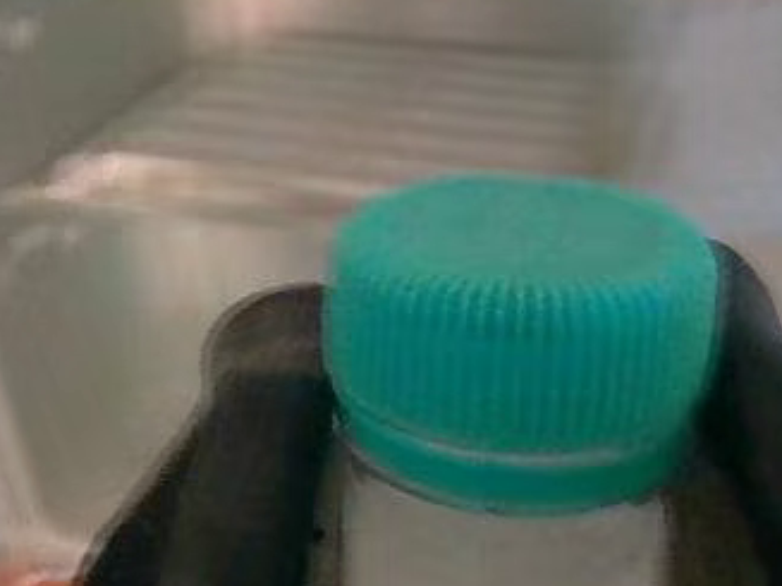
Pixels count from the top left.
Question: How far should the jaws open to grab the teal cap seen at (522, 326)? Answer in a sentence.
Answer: The width of the teal cap seen at (522, 326) is 2.9 centimeters.

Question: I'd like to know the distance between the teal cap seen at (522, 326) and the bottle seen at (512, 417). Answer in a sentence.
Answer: Measured point to point, the teal cap seen at (522, 326) and the bottle seen at (512, 417) are 0.7 centimeters apart.

